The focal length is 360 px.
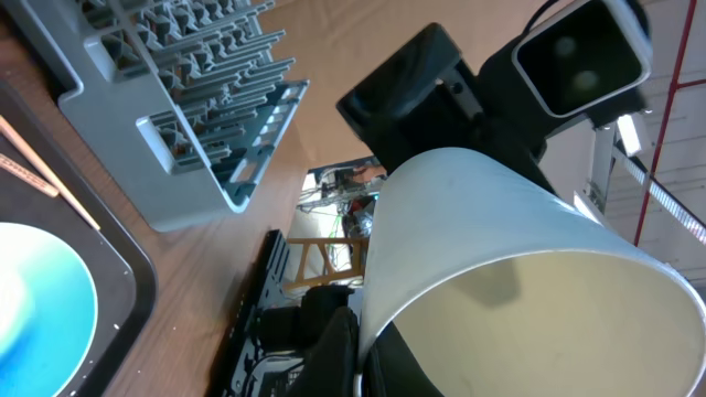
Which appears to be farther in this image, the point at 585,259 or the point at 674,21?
the point at 674,21

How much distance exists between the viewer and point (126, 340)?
1.094ft

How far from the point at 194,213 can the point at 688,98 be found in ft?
11.68

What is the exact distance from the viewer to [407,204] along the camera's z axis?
3.93 inches

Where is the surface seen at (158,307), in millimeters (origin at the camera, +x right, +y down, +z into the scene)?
(-215, 117, 387)

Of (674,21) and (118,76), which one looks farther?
(674,21)

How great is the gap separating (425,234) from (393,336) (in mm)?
23

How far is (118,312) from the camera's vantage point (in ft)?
1.10

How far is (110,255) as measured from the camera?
1.108 ft

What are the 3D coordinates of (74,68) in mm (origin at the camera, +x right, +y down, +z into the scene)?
(-235, -109, 296)

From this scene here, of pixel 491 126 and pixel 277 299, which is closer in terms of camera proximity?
pixel 491 126

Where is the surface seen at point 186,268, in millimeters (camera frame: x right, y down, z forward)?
(-209, 86, 442)

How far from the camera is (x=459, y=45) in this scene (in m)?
0.82

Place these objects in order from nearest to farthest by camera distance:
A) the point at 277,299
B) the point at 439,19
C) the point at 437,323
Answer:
the point at 437,323 → the point at 277,299 → the point at 439,19

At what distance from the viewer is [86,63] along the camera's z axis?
293mm

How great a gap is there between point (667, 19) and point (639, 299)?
3.26 m

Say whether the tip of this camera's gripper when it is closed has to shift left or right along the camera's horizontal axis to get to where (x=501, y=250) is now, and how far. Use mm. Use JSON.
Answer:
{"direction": "right", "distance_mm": 26}

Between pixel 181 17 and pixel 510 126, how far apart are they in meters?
0.50

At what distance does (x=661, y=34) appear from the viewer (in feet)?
7.90

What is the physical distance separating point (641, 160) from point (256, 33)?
342.4cm

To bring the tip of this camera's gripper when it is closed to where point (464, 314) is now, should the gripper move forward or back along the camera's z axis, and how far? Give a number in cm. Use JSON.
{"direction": "forward", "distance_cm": 3.1}

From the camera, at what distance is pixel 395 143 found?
7.84 inches

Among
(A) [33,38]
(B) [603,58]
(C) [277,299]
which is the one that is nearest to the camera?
(B) [603,58]

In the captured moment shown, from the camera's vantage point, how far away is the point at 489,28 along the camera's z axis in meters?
0.80

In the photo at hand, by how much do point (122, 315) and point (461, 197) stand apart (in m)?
0.37

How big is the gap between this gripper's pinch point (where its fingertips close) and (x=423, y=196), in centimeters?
4.0

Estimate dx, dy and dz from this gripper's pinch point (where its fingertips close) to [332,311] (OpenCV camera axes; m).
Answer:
(-0.030, 0.115, 0.378)
